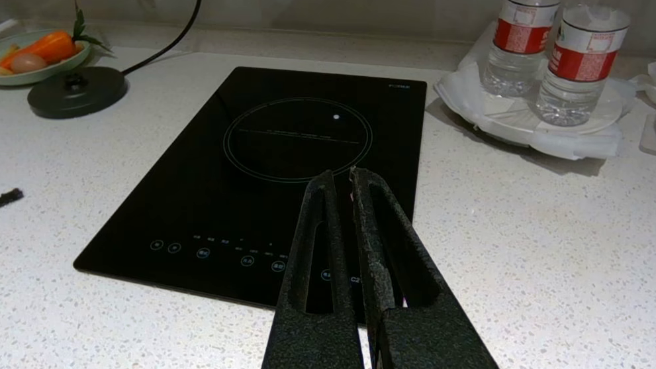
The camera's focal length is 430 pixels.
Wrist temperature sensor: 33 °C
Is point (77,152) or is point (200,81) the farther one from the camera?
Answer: point (200,81)
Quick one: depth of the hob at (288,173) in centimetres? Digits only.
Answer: 50.2
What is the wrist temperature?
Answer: The wrist temperature is 33 °C.
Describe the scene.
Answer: A black cooktop with a glossy surface is set on a pale speckled counter, with the dark gripper jaws reaching over it. At the upper left are a plate of food and a round black base with a cord. At the upper right, two clear bottles with labels stand on a white, plastic-covered surface.
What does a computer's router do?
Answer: A router passes data between networks, such as a home network and the internet.
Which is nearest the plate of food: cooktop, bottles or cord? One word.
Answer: Cord
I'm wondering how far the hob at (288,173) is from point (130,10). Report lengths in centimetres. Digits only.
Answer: 50.6
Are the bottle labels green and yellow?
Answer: No, the bottle labels are red and white.
